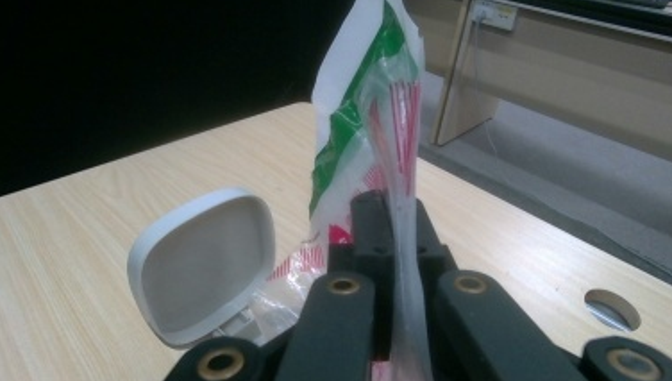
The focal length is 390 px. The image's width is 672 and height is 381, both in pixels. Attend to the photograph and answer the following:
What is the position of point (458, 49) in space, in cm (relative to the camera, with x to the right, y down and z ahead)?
(51.7, -59.6, 162.9)

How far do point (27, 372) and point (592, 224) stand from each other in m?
1.847

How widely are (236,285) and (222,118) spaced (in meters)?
0.547

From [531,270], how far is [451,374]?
389 millimetres

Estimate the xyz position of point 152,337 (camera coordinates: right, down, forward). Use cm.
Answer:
(-14.9, 12.0, 31.8)

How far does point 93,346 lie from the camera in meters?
0.309

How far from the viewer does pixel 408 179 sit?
90 mm

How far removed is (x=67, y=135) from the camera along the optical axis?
1.781ft

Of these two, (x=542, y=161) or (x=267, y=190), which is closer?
(x=267, y=190)

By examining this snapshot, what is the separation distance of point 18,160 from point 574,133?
8.278 feet

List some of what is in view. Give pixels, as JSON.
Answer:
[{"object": "bag", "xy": [370, 122]}]

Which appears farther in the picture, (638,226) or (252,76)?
(638,226)

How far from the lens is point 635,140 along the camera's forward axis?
141.1 cm

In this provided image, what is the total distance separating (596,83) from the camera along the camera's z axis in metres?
1.425

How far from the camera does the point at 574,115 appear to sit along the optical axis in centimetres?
152.0

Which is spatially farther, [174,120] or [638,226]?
[638,226]

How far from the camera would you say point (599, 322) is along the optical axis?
0.356 meters

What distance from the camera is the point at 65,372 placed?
29.1cm
